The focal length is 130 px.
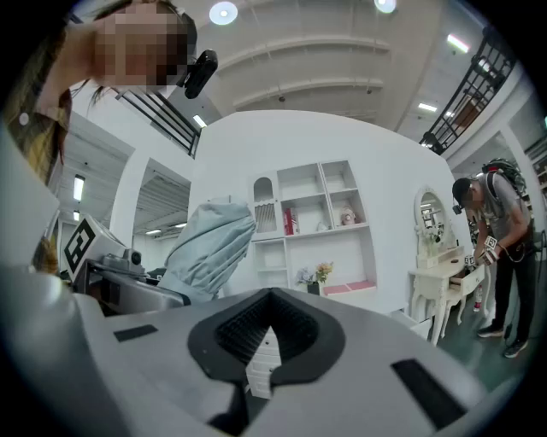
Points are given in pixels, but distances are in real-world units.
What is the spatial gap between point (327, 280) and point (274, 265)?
1.703ft

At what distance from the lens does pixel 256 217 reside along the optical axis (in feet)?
3.58

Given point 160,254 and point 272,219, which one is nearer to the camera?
point 272,219

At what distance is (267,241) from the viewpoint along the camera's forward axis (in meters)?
1.05

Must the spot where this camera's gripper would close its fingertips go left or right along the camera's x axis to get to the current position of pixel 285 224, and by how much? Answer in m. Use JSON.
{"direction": "right", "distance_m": 0.106}

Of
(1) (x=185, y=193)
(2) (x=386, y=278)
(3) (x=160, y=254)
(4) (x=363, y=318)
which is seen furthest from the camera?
(3) (x=160, y=254)

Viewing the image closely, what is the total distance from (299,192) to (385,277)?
47.60 inches

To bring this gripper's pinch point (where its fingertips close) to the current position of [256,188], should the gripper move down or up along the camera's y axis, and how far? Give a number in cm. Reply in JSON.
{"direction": "up", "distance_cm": 36.2}

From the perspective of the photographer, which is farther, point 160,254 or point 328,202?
point 160,254

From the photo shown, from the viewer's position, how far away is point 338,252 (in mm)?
1102

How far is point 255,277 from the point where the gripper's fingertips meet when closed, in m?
0.98

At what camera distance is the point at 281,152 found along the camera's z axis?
1433 mm

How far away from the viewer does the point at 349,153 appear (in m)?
1.24

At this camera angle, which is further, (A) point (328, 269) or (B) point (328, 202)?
(B) point (328, 202)

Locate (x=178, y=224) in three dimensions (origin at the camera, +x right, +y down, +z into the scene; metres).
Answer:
(-3.030, 0.094, 3.559)

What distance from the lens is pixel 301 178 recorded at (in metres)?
1.30

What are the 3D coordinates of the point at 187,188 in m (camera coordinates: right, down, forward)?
(-1.432, -0.565, 1.884)

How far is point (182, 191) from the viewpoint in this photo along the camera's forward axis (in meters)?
2.11

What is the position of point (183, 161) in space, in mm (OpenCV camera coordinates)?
(-1351, -905, 1599)

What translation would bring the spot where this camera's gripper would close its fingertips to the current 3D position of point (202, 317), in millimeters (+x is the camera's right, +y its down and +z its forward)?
(-31, -2, -52)

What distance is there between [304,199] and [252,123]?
5.139ft

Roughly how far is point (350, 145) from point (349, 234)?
1052 millimetres

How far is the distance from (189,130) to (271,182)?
2.29 metres

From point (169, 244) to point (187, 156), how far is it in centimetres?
371.2

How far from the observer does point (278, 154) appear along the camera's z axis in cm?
143.8

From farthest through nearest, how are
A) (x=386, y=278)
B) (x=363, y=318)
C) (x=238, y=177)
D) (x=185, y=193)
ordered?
1. (x=185, y=193)
2. (x=238, y=177)
3. (x=386, y=278)
4. (x=363, y=318)

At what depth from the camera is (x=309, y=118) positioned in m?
1.47
